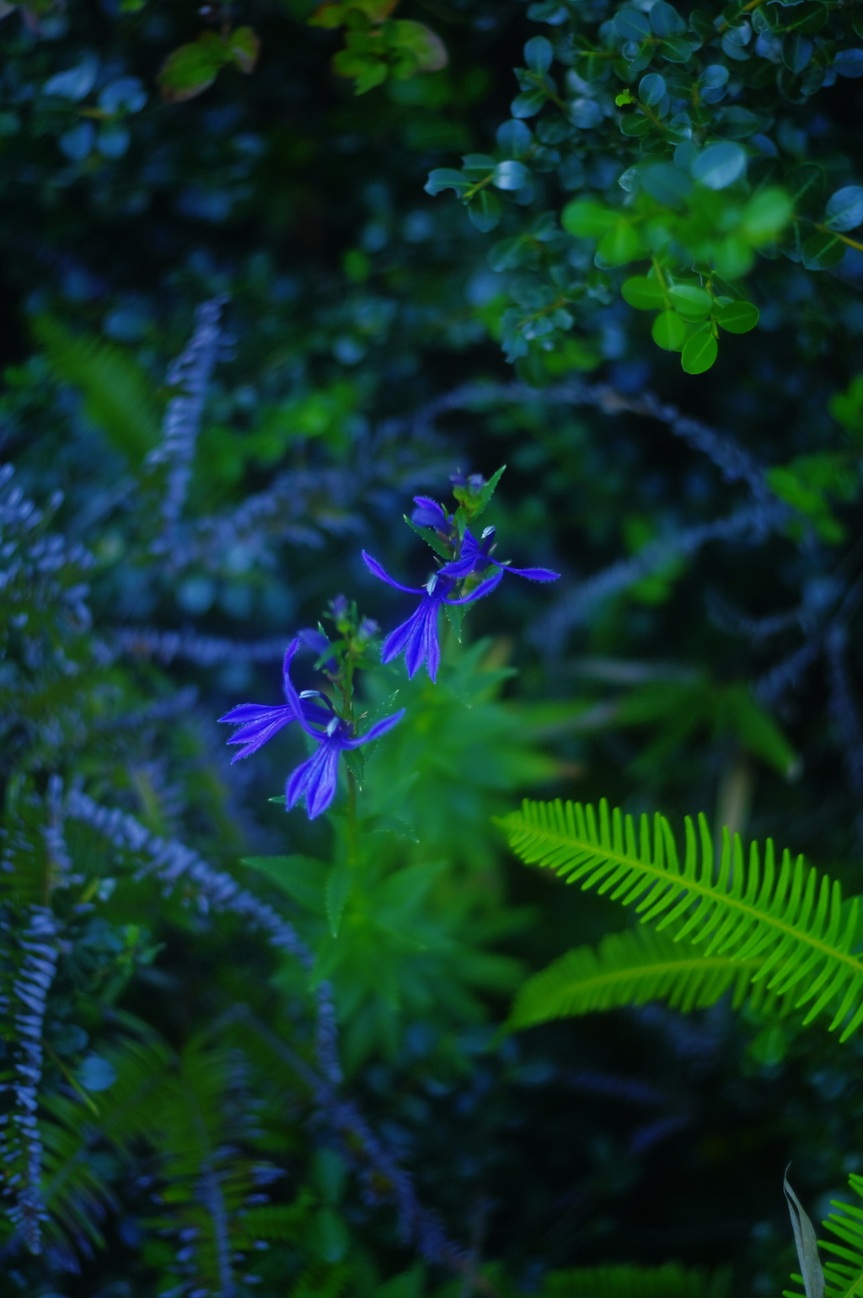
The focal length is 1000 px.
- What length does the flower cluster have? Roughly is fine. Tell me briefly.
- I'd put the flower cluster at 3 in.
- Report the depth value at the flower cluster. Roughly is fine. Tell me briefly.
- It's about 7 in away.
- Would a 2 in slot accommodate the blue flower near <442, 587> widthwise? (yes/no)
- Yes
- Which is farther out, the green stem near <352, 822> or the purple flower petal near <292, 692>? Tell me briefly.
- The green stem is the farther one.
